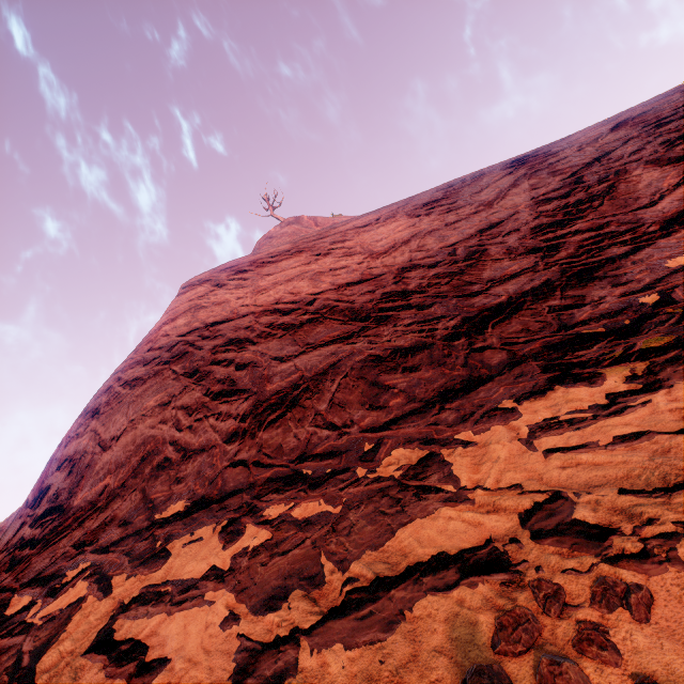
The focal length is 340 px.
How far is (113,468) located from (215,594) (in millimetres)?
3658

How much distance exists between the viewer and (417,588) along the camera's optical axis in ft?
5.04

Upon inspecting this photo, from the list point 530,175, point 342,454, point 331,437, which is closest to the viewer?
point 342,454

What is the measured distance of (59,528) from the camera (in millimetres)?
4379

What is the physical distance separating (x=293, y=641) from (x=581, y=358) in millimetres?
2956

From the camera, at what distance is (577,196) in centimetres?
657

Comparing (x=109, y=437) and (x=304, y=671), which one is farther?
(x=109, y=437)

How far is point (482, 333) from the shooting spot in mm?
4086

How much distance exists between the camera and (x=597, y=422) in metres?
2.14

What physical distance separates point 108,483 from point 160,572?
2733 mm

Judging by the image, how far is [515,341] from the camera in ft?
12.1

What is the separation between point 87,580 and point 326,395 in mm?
2749

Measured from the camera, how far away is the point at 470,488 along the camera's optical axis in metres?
2.09

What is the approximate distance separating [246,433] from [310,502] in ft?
5.79

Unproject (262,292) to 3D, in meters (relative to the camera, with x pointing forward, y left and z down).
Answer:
(8.33, 1.94, -1.21)

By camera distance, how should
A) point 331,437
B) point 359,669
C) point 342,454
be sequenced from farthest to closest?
point 331,437 > point 342,454 > point 359,669

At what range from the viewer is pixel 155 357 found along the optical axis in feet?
23.1

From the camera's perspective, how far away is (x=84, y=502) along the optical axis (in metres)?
4.55

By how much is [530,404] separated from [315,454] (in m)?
2.00

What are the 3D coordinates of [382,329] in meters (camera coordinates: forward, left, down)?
(5.14, -0.60, -0.18)

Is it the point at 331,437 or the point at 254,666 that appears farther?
the point at 331,437

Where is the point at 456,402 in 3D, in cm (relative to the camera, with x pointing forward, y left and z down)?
(323, -109, 57)
